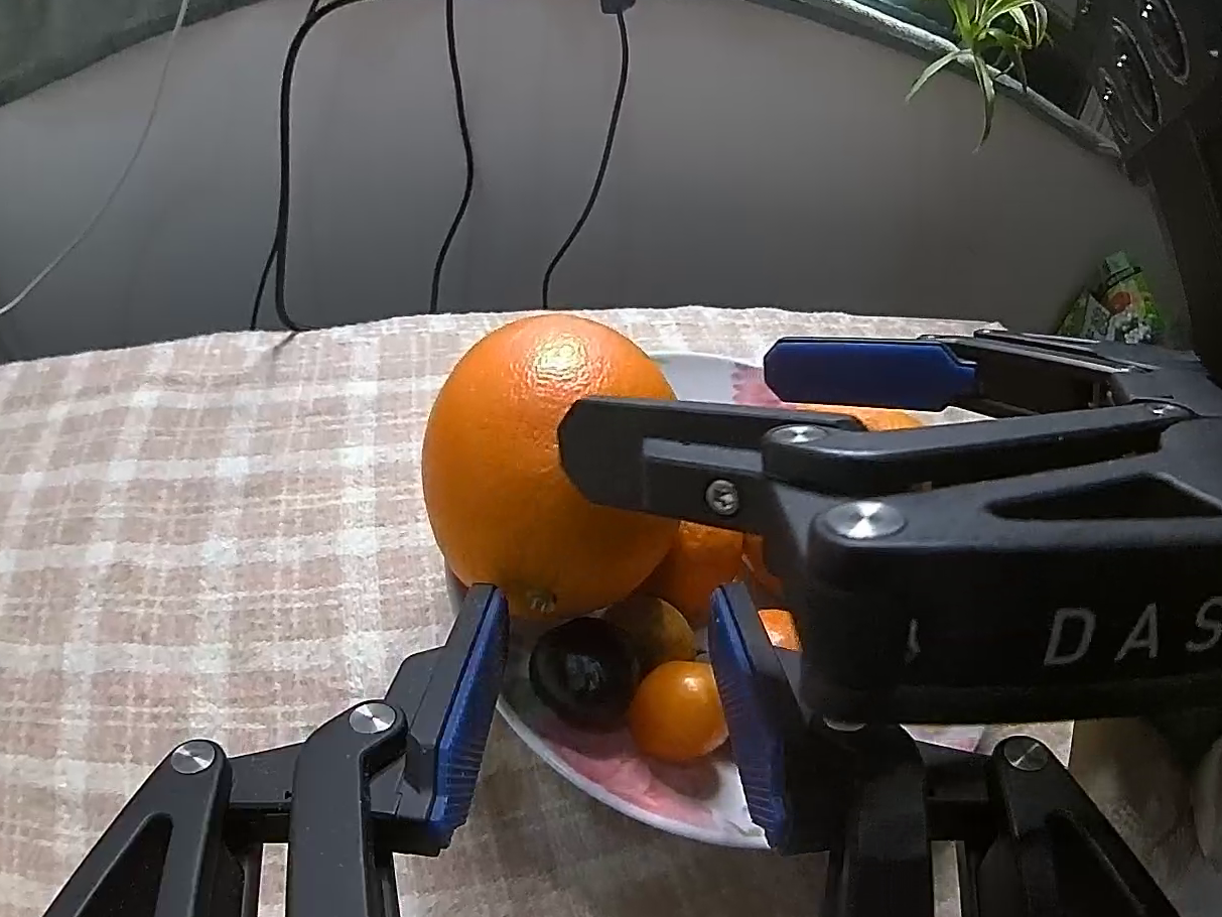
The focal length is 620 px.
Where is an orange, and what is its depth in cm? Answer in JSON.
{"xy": [507, 515], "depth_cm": 12.1}
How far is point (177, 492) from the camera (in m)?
0.18
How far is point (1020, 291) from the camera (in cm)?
60.6
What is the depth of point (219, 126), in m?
0.29
